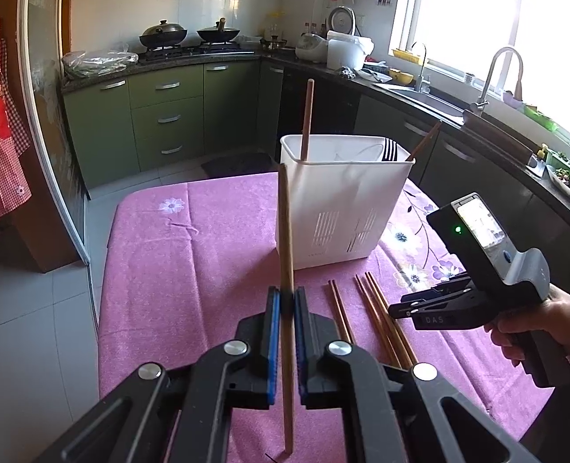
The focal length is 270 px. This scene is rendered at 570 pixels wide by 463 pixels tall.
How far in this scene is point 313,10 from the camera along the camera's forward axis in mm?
1549

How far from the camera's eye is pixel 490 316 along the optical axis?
6.30 inches

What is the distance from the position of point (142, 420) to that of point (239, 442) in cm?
20.1

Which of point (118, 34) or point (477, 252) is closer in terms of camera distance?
point (477, 252)

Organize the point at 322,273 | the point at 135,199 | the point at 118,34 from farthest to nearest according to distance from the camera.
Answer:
the point at 118,34
the point at 135,199
the point at 322,273

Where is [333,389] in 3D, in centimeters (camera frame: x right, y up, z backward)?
(1.4, -4.5, -6.8)

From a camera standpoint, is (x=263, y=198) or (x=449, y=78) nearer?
(x=263, y=198)

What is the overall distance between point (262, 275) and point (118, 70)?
1.552 metres

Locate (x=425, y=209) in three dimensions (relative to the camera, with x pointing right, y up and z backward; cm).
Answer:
(27.8, 4.3, -48.9)

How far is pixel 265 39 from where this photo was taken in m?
1.739

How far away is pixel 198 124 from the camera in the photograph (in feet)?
5.435

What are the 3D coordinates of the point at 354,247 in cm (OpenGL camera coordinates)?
(9.0, -2.0, -34.7)

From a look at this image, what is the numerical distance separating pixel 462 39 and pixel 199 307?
177.8 cm

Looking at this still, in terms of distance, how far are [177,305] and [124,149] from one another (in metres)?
1.581

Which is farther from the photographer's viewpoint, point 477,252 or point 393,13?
point 393,13

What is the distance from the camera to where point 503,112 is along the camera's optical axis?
92.7cm

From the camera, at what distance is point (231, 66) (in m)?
1.495

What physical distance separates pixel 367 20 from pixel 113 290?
1961 millimetres

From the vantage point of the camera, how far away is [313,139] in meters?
0.288

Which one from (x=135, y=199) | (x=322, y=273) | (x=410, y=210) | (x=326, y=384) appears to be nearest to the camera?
(x=326, y=384)

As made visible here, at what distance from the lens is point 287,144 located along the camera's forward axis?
0.277m

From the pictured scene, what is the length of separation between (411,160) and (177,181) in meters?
1.705

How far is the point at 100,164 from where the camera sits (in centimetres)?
140.6
